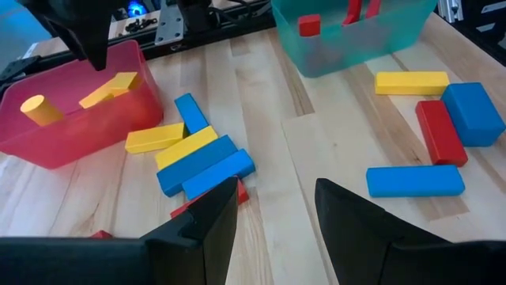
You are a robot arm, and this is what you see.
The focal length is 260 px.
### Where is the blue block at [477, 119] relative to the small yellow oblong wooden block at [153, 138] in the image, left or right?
right

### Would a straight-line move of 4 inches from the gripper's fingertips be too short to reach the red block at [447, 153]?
yes

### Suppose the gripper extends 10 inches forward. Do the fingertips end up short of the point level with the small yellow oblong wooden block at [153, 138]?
no

